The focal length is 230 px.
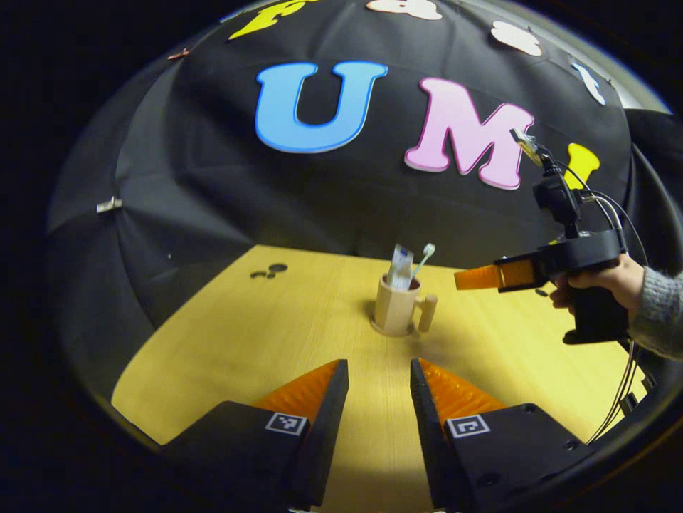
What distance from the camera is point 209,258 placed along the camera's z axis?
25.54 inches

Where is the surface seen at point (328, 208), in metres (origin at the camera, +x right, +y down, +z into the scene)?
(-0.039, -0.150, 0.615)

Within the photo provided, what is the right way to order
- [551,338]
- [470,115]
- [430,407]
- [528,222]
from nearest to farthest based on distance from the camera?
1. [430,407]
2. [551,338]
3. [470,115]
4. [528,222]

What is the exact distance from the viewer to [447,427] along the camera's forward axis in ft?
0.192

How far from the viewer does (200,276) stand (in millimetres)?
639

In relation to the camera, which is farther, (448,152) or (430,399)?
(448,152)

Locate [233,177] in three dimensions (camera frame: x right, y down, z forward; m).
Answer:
(-0.318, -0.252, 0.561)

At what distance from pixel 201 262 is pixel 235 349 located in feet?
1.450

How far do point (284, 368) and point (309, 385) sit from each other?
0.783ft

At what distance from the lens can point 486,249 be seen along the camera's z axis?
611 millimetres

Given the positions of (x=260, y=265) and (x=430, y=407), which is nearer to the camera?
(x=430, y=407)

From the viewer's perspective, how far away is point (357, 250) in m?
0.673

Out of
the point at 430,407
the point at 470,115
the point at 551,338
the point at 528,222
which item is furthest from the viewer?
the point at 528,222

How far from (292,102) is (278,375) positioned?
0.646 m

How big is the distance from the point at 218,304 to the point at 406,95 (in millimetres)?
693

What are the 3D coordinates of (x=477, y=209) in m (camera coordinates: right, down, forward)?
(0.378, -0.159, 0.550)

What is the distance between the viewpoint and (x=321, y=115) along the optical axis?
0.456 m

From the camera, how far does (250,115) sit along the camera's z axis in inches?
17.96

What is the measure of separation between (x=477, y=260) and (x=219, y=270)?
0.844m

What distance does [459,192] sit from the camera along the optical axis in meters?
0.534

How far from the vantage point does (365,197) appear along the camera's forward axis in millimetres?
584

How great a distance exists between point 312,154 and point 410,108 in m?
0.278
